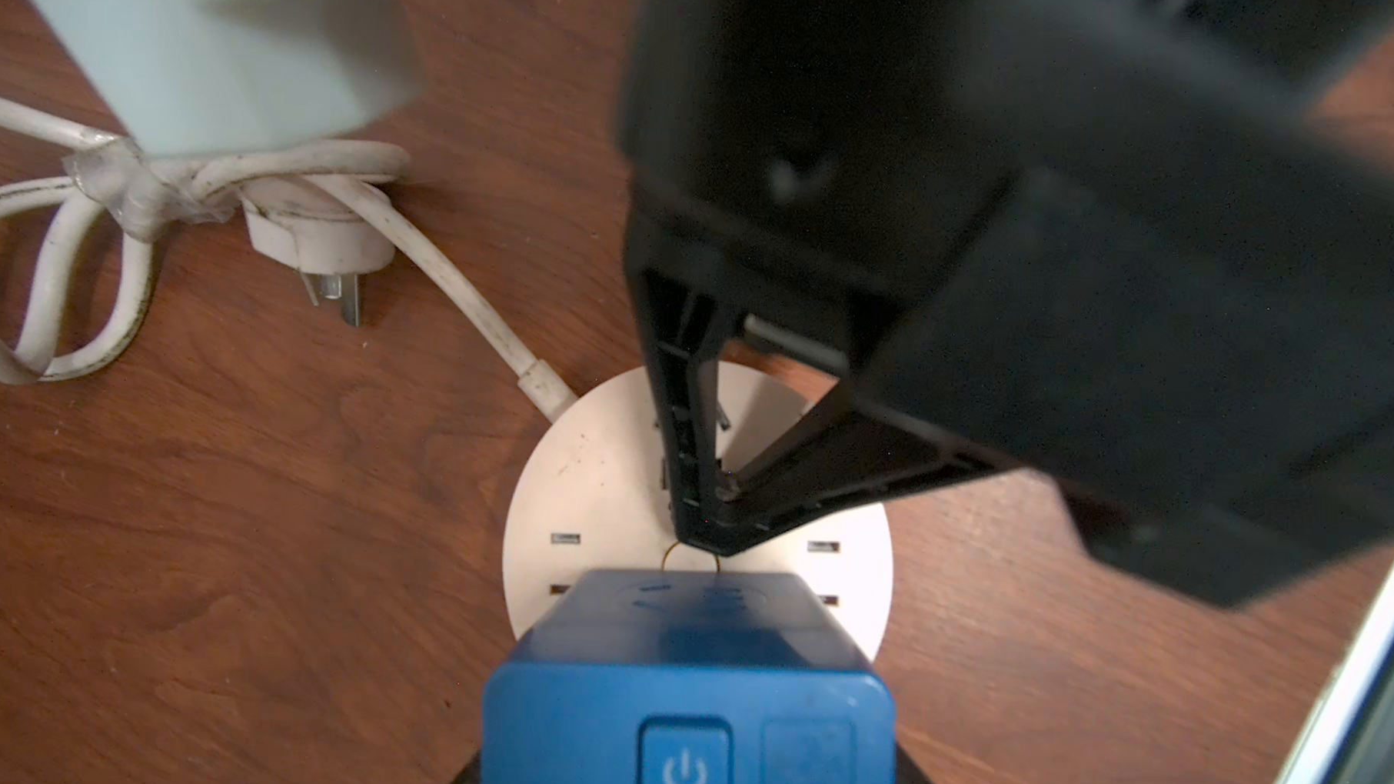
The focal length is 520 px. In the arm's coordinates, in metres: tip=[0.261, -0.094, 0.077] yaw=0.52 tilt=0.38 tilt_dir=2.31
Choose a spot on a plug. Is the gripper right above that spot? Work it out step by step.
Plug: at (684, 701)
Going straight down, the gripper lands at: (691, 741)
Gap right in the picture ≈ 0.001 m
Gap up in the picture ≈ 0.019 m
Picture right, in the arm's axes = (cos(yaw), sin(yaw)) = (cos(0.52), sin(0.52)) = (0.868, 0.497)
Picture up, in the arm's axes = (-sin(yaw), cos(yaw)) = (-0.497, 0.868)
Move = gap right * picture right + gap up * picture up = 0.001 * (0.868, 0.497) + 0.019 * (-0.497, 0.868) = (-0.009, 0.017) m
Goal = tip + move = (0.261, -0.094) + (-0.009, 0.017) = (0.252, -0.077) m
Distance to move = sqrt((-0.009)^2 + 0.017^2) = 0.019 m
Lined up (within 0.02 m)? 0.019 < 0.02, so yes
